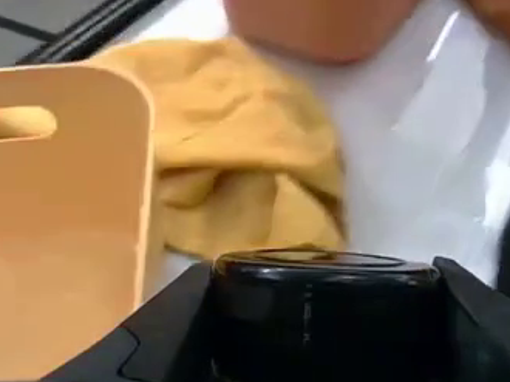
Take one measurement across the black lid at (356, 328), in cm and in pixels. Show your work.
Real size ≈ 3.9 cm
Endpoints: (215, 323), (442, 332)
Size in the image = √((442 − 215)² + (332 − 323)²) = 227 px
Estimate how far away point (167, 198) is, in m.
0.341
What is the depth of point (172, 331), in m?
0.074
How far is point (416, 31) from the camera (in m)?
0.486
